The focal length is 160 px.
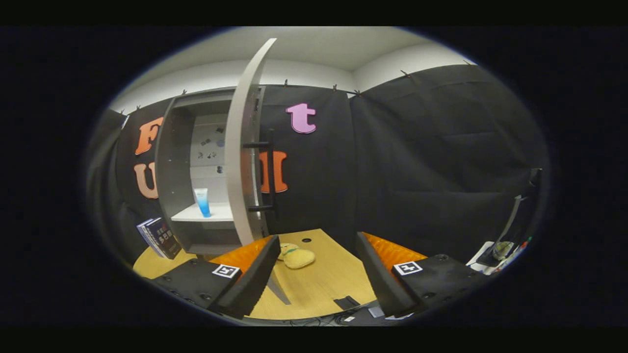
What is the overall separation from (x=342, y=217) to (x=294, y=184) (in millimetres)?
446

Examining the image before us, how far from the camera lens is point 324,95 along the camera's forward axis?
1.08 meters

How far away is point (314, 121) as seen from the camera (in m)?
1.06

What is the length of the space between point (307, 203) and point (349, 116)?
823 millimetres

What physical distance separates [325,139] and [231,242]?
92.3 cm

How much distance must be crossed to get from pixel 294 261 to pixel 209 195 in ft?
1.86

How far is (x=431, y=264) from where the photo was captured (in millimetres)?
67

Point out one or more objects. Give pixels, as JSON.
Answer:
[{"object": "cabinet", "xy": [174, 162]}]

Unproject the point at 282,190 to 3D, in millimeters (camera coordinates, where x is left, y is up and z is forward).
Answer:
(228, -59, 1016)

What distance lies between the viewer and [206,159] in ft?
2.26

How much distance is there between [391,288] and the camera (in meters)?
0.06

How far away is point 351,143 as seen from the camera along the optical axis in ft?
3.81

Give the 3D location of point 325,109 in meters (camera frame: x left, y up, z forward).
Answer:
(-0.050, 0.632, 1.084)

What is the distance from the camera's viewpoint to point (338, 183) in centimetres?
111.8

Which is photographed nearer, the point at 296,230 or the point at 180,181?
the point at 180,181

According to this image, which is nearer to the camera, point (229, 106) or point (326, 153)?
point (229, 106)

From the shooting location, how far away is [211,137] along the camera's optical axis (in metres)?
0.69
